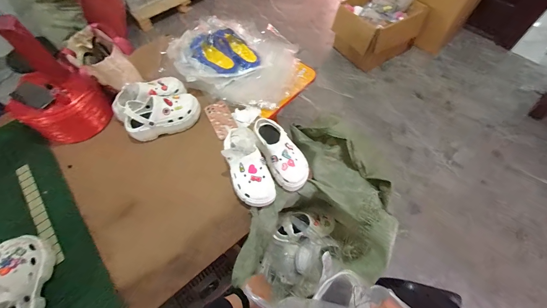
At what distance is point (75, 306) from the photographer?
65.3 cm

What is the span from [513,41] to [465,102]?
55.1 cm

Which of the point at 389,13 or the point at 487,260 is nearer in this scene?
the point at 487,260

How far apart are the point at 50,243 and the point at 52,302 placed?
0.504 ft

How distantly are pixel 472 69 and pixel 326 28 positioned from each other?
109.8 centimetres

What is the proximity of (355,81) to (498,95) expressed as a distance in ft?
2.94

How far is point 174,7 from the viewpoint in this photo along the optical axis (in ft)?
6.93

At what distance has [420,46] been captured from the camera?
1756 mm

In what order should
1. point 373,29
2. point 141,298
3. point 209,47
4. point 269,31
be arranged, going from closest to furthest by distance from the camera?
point 141,298, point 209,47, point 269,31, point 373,29

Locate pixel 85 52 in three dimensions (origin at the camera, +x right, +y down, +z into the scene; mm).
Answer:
(-655, -354, 897)

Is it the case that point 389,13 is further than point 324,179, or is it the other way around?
point 389,13

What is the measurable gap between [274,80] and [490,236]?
125.8 centimetres

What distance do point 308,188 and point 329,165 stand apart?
213 mm

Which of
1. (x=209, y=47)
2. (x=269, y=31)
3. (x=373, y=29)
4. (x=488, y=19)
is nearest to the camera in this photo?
(x=209, y=47)

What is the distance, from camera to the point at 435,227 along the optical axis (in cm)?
132.4

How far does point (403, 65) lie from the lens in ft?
5.80

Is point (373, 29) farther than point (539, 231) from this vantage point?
Yes

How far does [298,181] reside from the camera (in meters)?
0.76

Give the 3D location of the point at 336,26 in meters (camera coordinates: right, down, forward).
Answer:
(0.429, -0.875, 1.767)

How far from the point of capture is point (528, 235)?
1172mm

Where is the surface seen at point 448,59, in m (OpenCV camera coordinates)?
(1.233, -0.663, 1.812)

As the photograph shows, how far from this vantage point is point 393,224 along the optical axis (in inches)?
27.75

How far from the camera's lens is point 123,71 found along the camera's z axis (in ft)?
2.82
